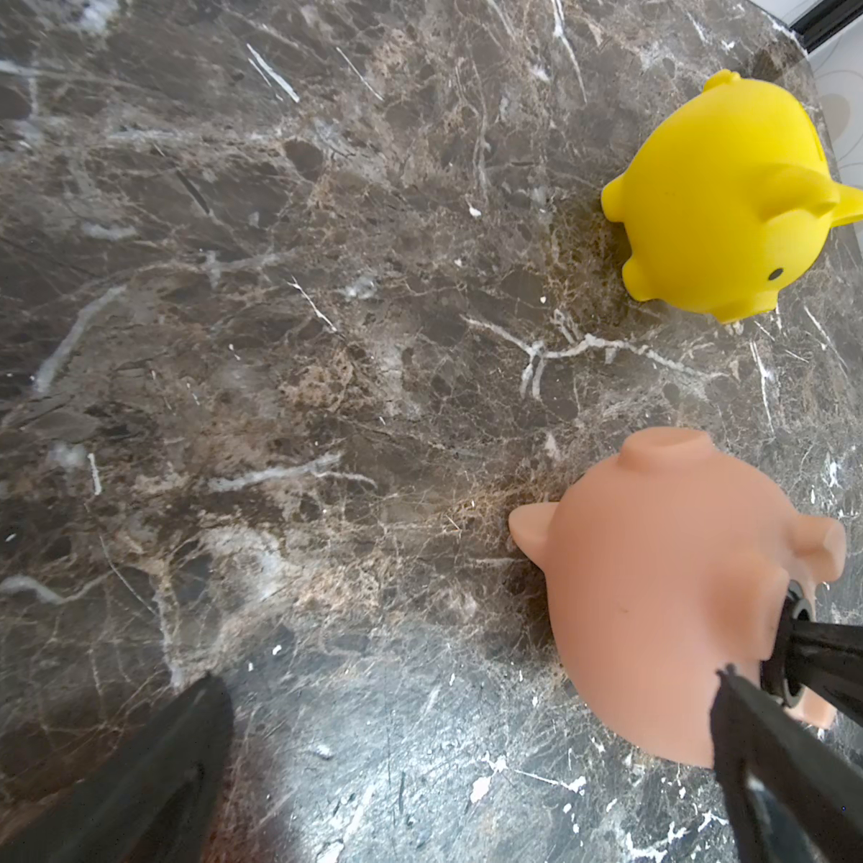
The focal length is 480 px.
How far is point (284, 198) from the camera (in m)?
0.199
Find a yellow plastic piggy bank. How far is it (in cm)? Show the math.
Pixel: (727, 202)
Endpoints: (653, 132), (791, 281)
Apparent span = √((791 − 653)² + (281 − 132)²) = 203 px
True span ≈ 10.8 cm
Depth = focal length × true span / apparent span = 480 × 10.8 / 203 = 25.5 cm
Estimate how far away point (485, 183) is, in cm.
25.9
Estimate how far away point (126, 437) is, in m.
0.158
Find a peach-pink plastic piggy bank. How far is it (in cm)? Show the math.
Pixel: (674, 544)
Endpoints: (577, 690), (733, 458)
Apparent span = √((733 − 577)² + (690 − 458)²) = 280 px
True span ≈ 10.1 cm
Depth = focal length × true span / apparent span = 480 × 10.1 / 280 = 17.3 cm
